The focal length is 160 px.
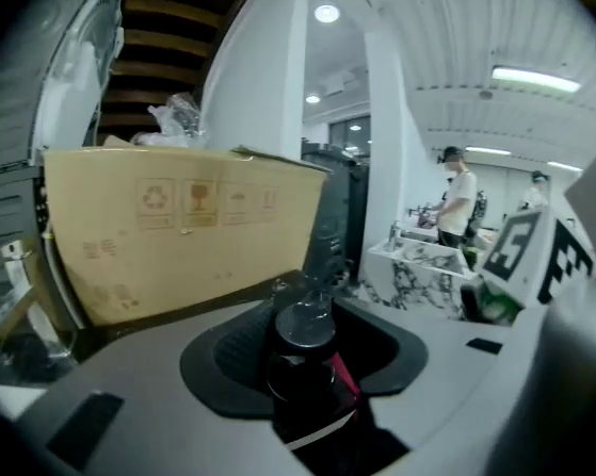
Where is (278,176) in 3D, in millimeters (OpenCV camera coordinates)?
(-36, -112, 277)

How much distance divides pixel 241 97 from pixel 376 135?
97.7 cm

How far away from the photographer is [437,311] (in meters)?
0.505

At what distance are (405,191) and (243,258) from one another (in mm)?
1299

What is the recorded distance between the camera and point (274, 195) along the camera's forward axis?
28.9 centimetres

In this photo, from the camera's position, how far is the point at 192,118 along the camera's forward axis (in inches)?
10.56

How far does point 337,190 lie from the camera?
983mm

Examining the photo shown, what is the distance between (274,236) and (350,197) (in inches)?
44.70

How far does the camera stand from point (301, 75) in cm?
47.9

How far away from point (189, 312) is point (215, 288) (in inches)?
2.56

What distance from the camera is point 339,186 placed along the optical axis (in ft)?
3.269

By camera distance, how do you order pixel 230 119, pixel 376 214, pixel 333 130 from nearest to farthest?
pixel 230 119 < pixel 376 214 < pixel 333 130

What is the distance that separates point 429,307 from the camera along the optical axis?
1.735 feet

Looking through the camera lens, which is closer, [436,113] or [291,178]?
[291,178]

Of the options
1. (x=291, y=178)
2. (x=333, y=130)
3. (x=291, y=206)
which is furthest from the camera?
(x=333, y=130)

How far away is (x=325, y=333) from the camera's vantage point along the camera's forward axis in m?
0.085

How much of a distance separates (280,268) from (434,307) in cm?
64.6

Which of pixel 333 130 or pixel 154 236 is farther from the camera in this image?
pixel 333 130

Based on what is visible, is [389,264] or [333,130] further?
[333,130]

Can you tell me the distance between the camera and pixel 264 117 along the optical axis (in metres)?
0.571

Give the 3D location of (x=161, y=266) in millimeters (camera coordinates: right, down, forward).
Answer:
(-206, 48, 202)

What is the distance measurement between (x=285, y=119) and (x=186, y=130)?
14.69 inches

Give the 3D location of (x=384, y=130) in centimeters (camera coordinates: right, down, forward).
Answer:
(63.8, -78.5, 93.6)
